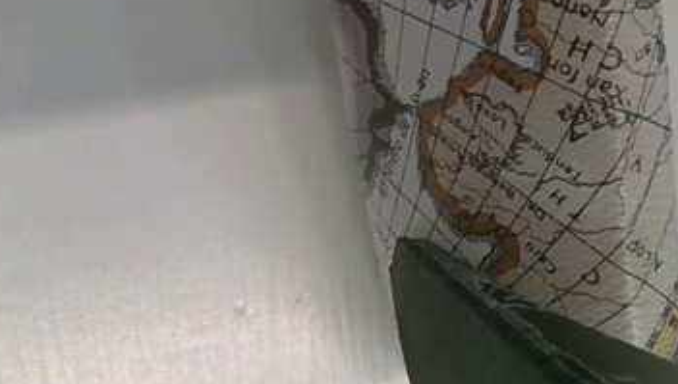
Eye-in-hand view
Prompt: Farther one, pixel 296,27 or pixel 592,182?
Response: pixel 296,27

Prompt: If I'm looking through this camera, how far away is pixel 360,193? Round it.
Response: 0.20 m

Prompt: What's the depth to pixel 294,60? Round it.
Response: 0.19 m

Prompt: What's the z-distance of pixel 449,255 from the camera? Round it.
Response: 0.14 m

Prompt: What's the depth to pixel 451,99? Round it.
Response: 0.14 m

